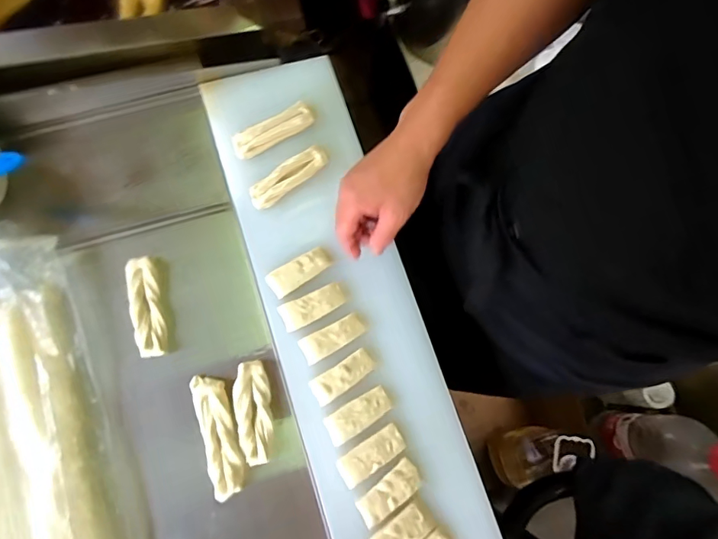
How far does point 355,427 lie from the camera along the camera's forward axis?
522 mm

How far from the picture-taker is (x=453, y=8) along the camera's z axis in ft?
3.923

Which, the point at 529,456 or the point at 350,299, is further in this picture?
the point at 529,456

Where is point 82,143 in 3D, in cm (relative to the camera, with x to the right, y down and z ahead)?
(-38.1, -17.3, 61.3)

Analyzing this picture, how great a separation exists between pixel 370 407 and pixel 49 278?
0.401 m

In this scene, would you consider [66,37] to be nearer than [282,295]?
No

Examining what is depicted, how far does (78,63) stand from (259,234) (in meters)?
0.368

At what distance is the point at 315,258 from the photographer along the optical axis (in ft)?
1.863

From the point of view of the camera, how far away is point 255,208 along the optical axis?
64.3 centimetres

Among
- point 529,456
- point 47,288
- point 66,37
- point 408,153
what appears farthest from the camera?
point 529,456

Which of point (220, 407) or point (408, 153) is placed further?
point (220, 407)

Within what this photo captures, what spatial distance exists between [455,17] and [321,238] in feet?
2.776

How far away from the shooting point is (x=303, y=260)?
1.853 feet

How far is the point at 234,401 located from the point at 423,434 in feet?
0.761

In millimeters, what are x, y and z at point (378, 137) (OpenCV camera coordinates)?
(65, -457, 1621)

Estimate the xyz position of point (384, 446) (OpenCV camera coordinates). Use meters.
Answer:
(0.028, 0.197, 0.525)

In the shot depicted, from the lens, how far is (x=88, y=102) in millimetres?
584

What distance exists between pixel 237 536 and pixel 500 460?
107.9cm

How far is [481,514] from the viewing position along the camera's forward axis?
1.757ft

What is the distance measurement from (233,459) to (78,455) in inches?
6.54

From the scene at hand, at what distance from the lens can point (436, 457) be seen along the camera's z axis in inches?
22.38

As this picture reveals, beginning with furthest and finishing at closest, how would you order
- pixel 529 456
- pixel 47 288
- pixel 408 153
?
pixel 529 456
pixel 47 288
pixel 408 153

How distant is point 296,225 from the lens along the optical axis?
26.19 inches
